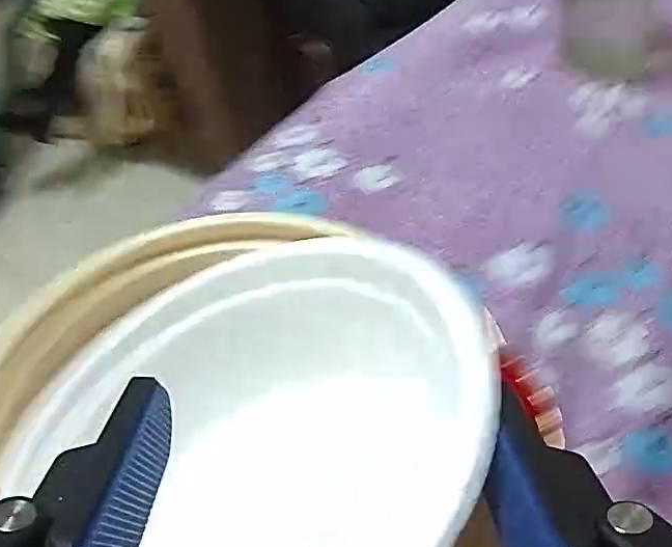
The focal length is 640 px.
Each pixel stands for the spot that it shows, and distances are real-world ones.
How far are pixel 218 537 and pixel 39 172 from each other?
201.6 centimetres

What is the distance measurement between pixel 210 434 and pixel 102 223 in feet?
5.22

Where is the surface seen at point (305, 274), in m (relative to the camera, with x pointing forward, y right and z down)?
(0.161, -0.008, 0.000)

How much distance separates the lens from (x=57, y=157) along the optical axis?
1.93 metres

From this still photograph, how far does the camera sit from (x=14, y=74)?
69.35 inches

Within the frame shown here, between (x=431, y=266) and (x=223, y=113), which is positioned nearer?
(x=431, y=266)

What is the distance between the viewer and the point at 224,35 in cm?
130.4

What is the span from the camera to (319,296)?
16.0 centimetres

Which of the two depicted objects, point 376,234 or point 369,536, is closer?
point 369,536

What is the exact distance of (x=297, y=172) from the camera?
1.125 feet

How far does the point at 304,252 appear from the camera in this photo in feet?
0.52

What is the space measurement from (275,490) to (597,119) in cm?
28.8

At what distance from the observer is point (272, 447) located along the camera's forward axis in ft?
0.52

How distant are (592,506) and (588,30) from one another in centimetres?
35.0

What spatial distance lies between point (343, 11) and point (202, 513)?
3.972 feet

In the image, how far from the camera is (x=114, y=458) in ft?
0.31

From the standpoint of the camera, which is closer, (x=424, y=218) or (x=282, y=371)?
(x=282, y=371)

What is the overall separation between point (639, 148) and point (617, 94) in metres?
0.05

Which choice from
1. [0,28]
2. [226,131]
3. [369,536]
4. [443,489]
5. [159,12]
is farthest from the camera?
[0,28]

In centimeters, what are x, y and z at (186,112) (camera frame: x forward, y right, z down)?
(151.0, -37.0, -39.4)

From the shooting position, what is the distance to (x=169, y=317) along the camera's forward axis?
0.17 meters

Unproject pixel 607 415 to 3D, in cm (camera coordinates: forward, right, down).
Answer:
(22.1, 10.2, 5.5)

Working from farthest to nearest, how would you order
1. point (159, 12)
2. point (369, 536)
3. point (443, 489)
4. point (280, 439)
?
1. point (159, 12)
2. point (280, 439)
3. point (369, 536)
4. point (443, 489)
